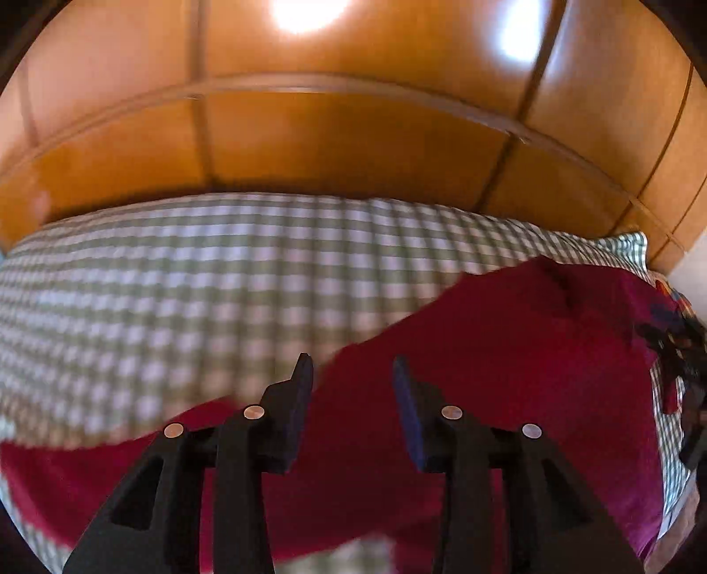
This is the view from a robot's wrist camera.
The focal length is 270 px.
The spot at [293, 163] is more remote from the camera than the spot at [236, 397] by 160 millimetres.
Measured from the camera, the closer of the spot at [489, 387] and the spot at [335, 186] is the spot at [489, 387].
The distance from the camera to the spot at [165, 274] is 211 millimetres.
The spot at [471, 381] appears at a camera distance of 191 millimetres.
